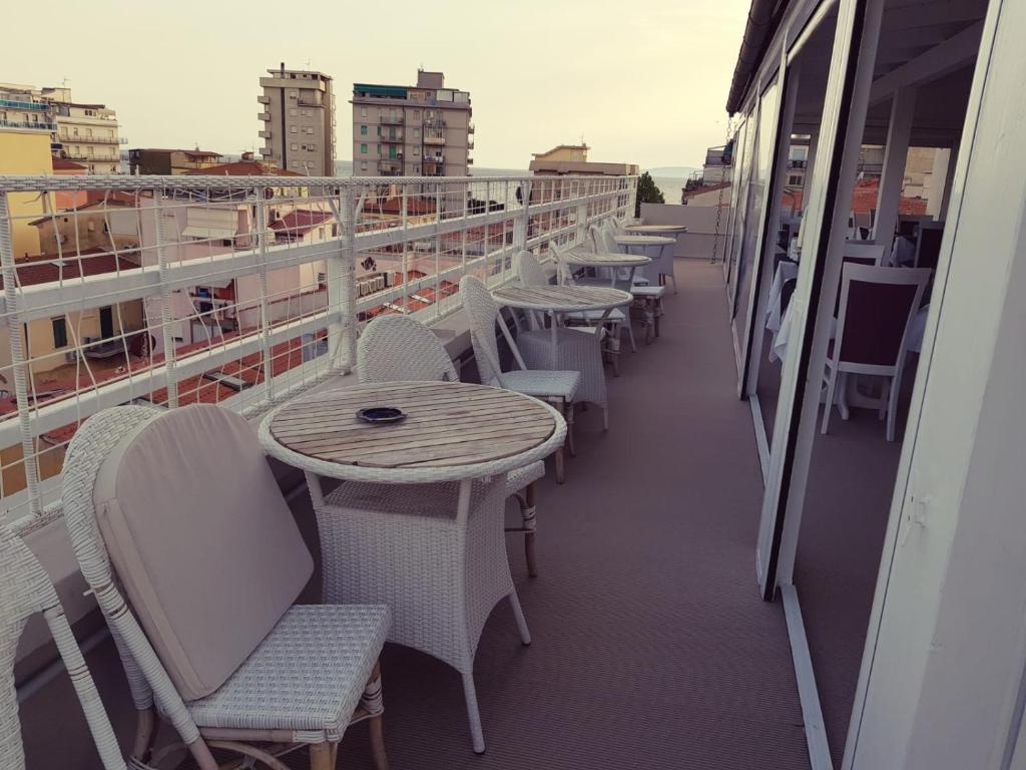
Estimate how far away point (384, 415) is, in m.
2.088
